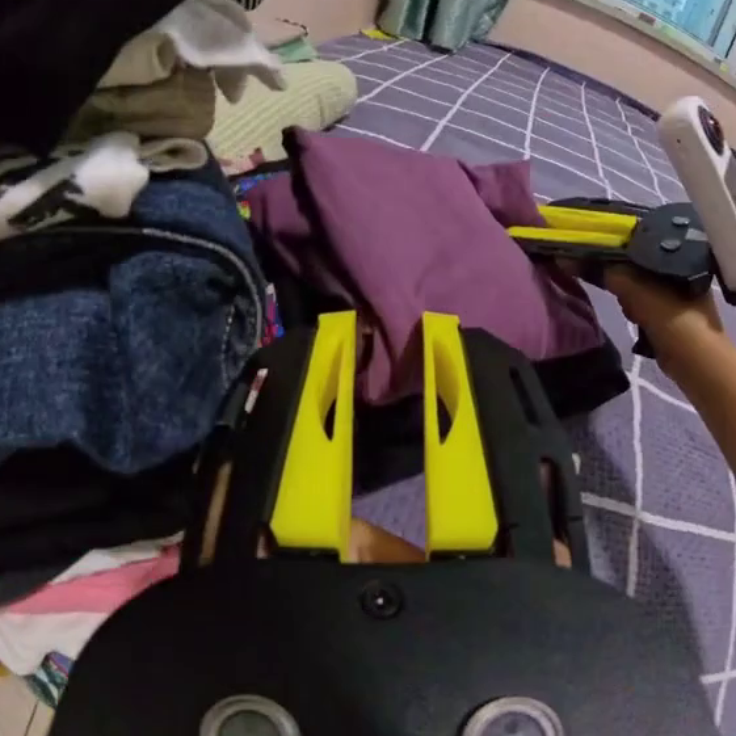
Give the depth of the surface at (x=381, y=114) relative to the camera. (in cm) Reply in plain English. About 73.3 cm.
Can you tell how far the surface at (x=399, y=47) is from the camera? (in cm) Reply in plain English. Close to 114.4 cm.
From this vantage point, how far off is the surface at (x=555, y=80)? (in cm) Reply in plain English. It's roughly 115.7 cm from the lens.
i need the depth for the surface at (x=583, y=76)
(in cm) Reply in plain English. 117.1 cm from the camera.
Depth to the surface at (x=503, y=585), please. (in cm) Reply in plain English. 5.2 cm or so.
Distance, the surface at (x=549, y=67) to the surface at (x=503, y=585)? (in cm) Reply in plain English. About 203.5 cm apart.
depth of the surface at (x=444, y=542)
(in cm) Reply in plain English. Approximately 6.6 cm.
